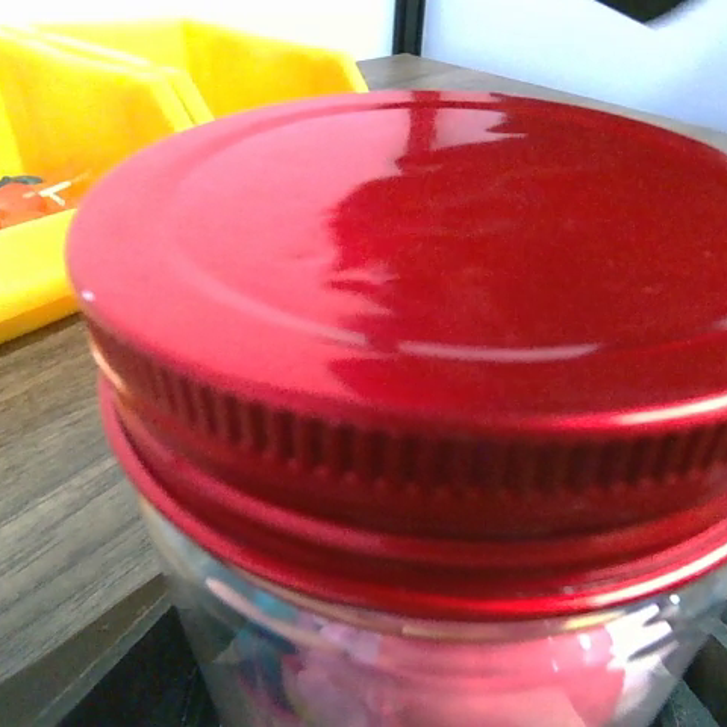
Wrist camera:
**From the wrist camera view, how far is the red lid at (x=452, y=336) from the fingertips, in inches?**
The fingertips are 2.5 inches from the red lid at (x=452, y=336).

